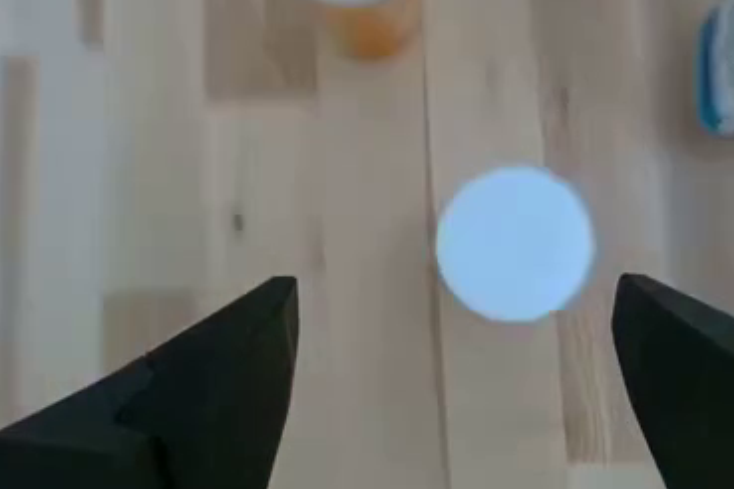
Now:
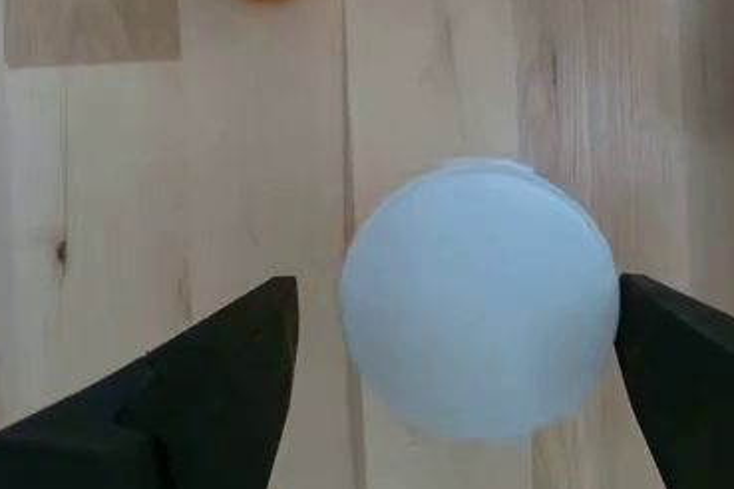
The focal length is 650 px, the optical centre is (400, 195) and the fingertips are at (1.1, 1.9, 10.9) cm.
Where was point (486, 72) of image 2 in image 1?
[519, 104]
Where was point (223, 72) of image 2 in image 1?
[347, 108]
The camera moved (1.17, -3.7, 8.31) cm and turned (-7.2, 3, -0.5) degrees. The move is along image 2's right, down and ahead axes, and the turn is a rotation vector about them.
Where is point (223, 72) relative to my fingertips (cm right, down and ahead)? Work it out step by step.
Match in image 1: (347, 108)
Lens distortion: small
Corrected for the turn = (347, 108) rotated by (7.2, -3, 0.5) degrees = (312, 22)
Shift in x = 312 - 223 = 89 px
Pixels from centre = 312 - 400 = -88 px
Depth = (focal length * move right - pixels from centre * move ahead) / shift = (650 * 1.17 - (-88) * 8.31) / 89 = (760.5 - (-731.28)) / 89 = 1491.78 / 89 = 16.8 cm
Right of the camera = (x - centre x) * depth / focal length = (223 - 400) * 16.8 / 650 = -4.6 cm
Down from the camera = (y - centre y) * depth / focal length = (72 - 195) * 16.8 / 650 = -3.2 cm
Offset = (right, down, depth) - fingertips = (-4.6, -3.2, 16.8) - (1.1, 1.9, 10.9) = (-5.7, -5.1, 5.9) cm
Between the fingers? no
